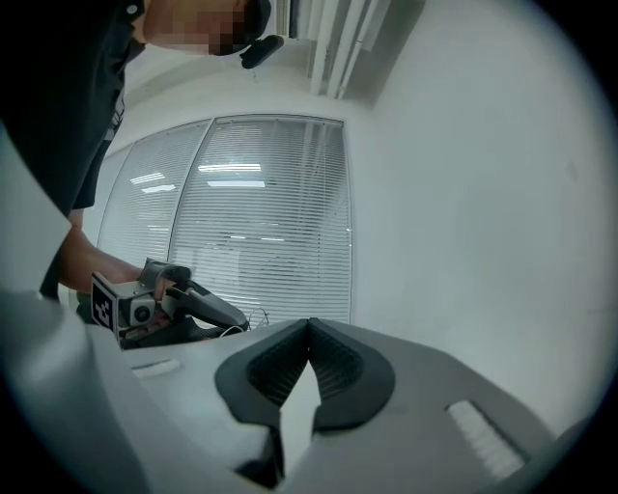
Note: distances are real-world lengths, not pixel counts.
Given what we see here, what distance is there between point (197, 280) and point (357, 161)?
1.160m

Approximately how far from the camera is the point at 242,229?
719 millimetres

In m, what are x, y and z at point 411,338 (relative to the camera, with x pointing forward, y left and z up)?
(0.439, -0.393, -0.355)

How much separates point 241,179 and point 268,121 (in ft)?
1.871

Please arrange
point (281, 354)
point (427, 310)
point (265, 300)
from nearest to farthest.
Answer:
1. point (281, 354)
2. point (427, 310)
3. point (265, 300)

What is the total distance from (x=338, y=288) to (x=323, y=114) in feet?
4.096

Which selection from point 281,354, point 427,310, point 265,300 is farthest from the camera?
point 265,300

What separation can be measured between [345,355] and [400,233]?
2.124ft

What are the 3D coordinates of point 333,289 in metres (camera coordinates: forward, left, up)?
(0.714, -0.119, -0.221)

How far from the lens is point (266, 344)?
6.5 centimetres

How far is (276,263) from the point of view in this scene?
706mm

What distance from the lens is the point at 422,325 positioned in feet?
1.372

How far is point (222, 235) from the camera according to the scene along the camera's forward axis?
0.701 meters

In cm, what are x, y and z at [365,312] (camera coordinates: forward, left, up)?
(63.2, -26.3, -31.2)

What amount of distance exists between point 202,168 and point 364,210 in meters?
1.059

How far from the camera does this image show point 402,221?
574 millimetres

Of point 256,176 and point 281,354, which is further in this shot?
point 256,176

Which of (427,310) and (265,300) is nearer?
(427,310)

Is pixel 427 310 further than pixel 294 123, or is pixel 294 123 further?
pixel 294 123

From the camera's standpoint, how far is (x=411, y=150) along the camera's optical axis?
529mm

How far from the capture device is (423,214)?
1.582 feet

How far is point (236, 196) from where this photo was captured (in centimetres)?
74.8

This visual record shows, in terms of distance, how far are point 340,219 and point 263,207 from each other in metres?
0.426
